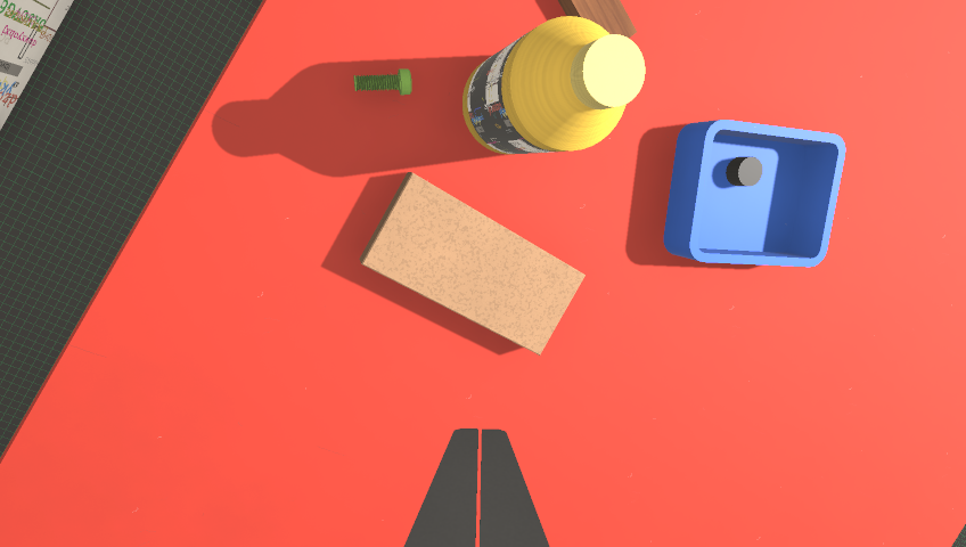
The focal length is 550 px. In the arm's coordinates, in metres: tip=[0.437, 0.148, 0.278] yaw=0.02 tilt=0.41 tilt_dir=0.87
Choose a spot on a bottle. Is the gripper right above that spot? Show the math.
Bottle: at (553, 88)
Where the gripper would land: (389, 277)
Gap right in the image ≈ 0.066 m
Gap up in the image ≈ 0.107 m
Image right, in the arm's axes = (cos(yaw), sin(yaw)) = (cos(0.02), sin(0.02)) = (1.000, 0.020)
Image up, in the arm's axes = (-sin(yaw), cos(yaw)) = (-0.020, 1.000)
Move = gap right · image right + gap up · image up = 0.066 · (1.000, 0.020) + 0.107 · (-0.020, 1.000) = (0.064, 0.108) m
Goal = tip + move = (0.437, 0.148) + (0.064, 0.108) = (0.501, 0.256) m
Length of the move = √(0.064² + 0.108²) = 0.126 m
Lined up (within 0.02 m)? 0.126 ≥ 0.02, so no
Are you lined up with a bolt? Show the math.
Bolt: at (385, 82)
Where the gripper would land: (389, 277)
Gap right in the image ≈ 0.000 m
Gap up in the image ≈ 0.121 m
Image right, in the arm's axes = (cos(yaw), sin(yaw)) = (cos(0.02), sin(0.02)) = (1.000, 0.020)
Image up, in the arm's axes = (-sin(yaw), cos(yaw)) = (-0.020, 1.000)
Move = gap right · image right + gap up · image up = 0.000 · (1.000, 0.020) + 0.121 · (-0.020, 1.000) = (-0.002, 0.121) m
Goal = tip + move = (0.437, 0.148) + (-0.002, 0.121) = (0.435, 0.269) m
Length of the move = √((-0.002)² + 0.121²) = 0.121 m
Lined up (within 0.02 m)? 0.121 ≥ 0.02, so no
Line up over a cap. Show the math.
Cap: at (744, 171)
Where the gripper would land: (389, 277)
Gap right in the image ≈ 0.268 m
Gap up in the image ≈ 0.072 m
Image right, in the arm's axes = (cos(yaw), sin(yaw)) = (cos(0.02), sin(0.02)) = (1.000, 0.020)
Image up, in the arm's axes = (-sin(yaw), cos(yaw)) = (-0.020, 1.000)
Move = gap right · image right + gap up · image up = 0.268 · (1.000, 0.020) + 0.072 · (-0.020, 1.000) = (0.267, 0.077) m
Goal = tip + move = (0.437, 0.148) + (0.267, 0.077) = (0.704, 0.225) m
Length of the move = √(0.267² + 0.077²) = 0.278 m
Lined up to begin with (within 0.02 m)? 0.278 ≥ 0.02, so no
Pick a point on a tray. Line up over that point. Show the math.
Tray: at (756, 210)
Where the gripper would land: (389, 277)
Gap right in the image ≈ 0.296 m
Gap up in the image ≈ 0.041 m
Image right, in the arm's axes = (cos(yaw), sin(yaw)) = (cos(0.02), sin(0.02)) = (1.000, 0.020)
Image up, in the arm's axes = (-sin(yaw), cos(yaw)) = (-0.020, 1.000)
Move = gap right · image right + gap up · image up = 0.296 · (1.000, 0.020) + 0.041 · (-0.020, 1.000) = (0.295, 0.047) m
Goal = tip + move = (0.437, 0.148) + (0.295, 0.047) = (0.732, 0.195) m
Length of the move = √(0.295² + 0.047²) = 0.299 m
Lined up to begin with (within 0.02 m)? 0.299 ≥ 0.02, so no
